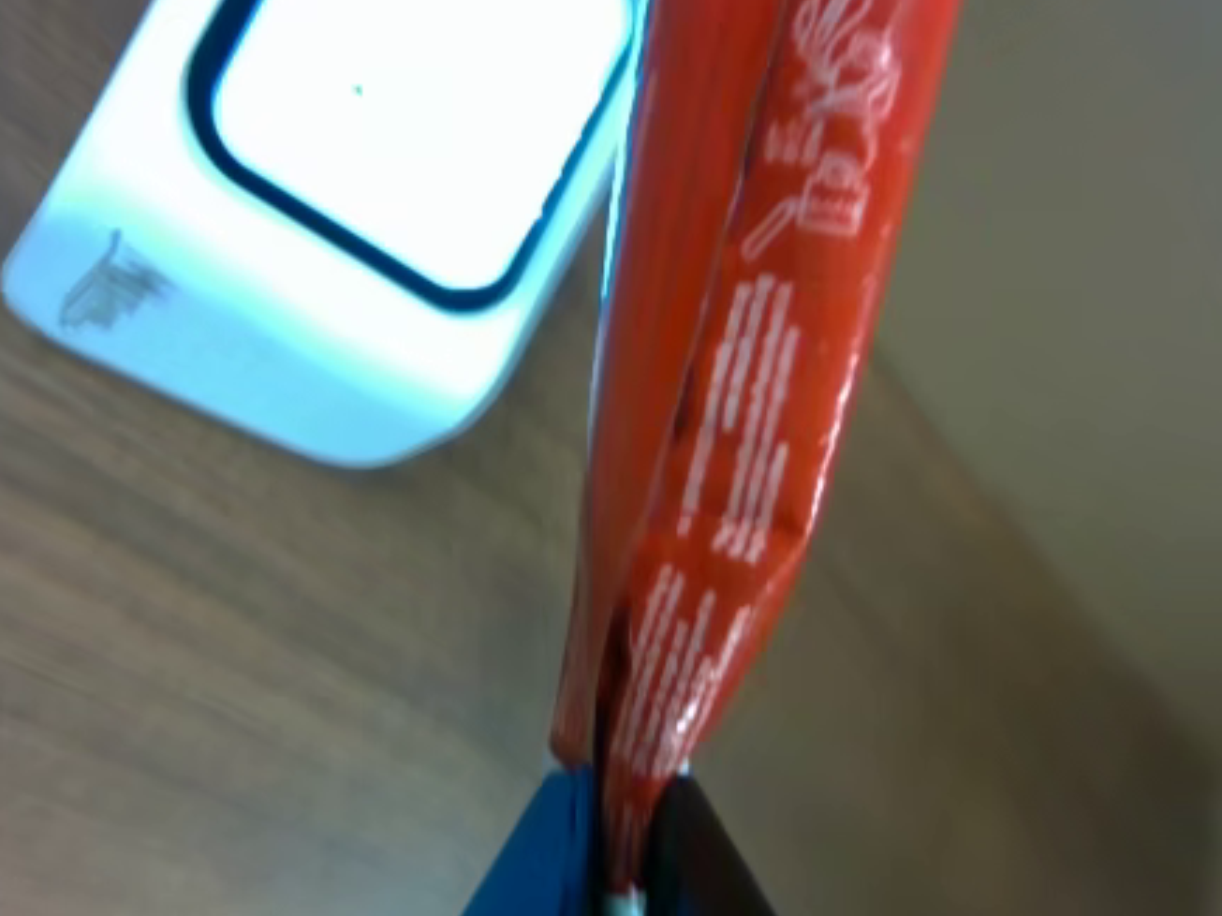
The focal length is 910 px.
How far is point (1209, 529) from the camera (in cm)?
44.0
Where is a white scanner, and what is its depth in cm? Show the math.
Position in the image: (316, 212)
Edges: (128, 50), (558, 276)
Span in the image = sqrt((558 - 128)^2 + (276 - 50)^2) = 486 px
Physical span: about 8.7 cm
Distance from the camera = focal length * physical span / span in the image = 910 * 8.7 / 486 = 16.3 cm
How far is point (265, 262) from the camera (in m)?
0.163
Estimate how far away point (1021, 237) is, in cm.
33.5
